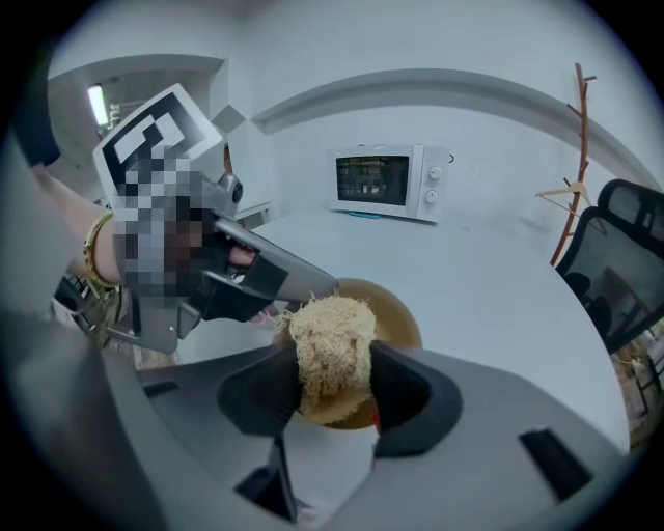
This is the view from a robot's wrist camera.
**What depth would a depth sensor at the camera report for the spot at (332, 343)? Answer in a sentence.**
The distance between the lens and the spot at (332, 343) is 3.6 inches.

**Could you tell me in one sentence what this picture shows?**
A wide-angle view from a gripper shows it holding a pale block of what looks like dried noodles over a round bowl on a white table, with a second hand-held device on the left and a white microwave at the back.

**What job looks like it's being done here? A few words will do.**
Putting dried noodles into a bowl

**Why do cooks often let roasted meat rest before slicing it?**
Resting helps the meat keep more of its juices when it is cut.

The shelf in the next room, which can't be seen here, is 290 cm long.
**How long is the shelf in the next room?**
The shelf in the next room is 290 cm long.

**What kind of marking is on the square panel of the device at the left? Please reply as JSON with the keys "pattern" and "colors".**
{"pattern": "blocky square marker", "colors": ["black", "white"]}

